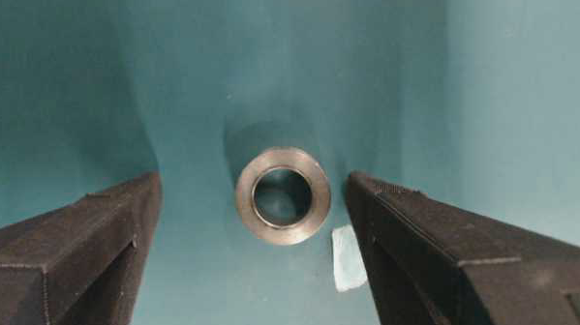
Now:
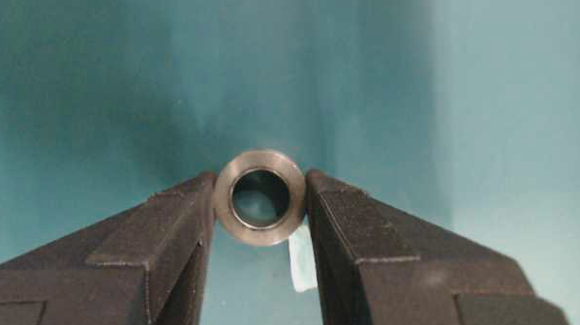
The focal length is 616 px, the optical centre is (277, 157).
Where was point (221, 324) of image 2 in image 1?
[254, 322]
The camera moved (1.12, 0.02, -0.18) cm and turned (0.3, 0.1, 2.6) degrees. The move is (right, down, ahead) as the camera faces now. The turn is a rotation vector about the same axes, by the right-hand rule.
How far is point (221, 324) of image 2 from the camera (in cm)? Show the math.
Match in image 1: (254, 322)
Lens distortion: small
With the camera's turn undone = (254, 322) rotated by (-0.3, -0.1, -2.6) degrees = (260, 326)
Shift in x = 260 - 221 = 39 px
Pixels from centre = 260 - 277 = -17 px
Depth = (focal length * move right - pixels from centre * move ahead) / shift = (616 * 1.12 - (-17) * (-0.18)) / 39 = (689.92 - 3.06) / 39 = 686.86 / 39 = 17.6 cm
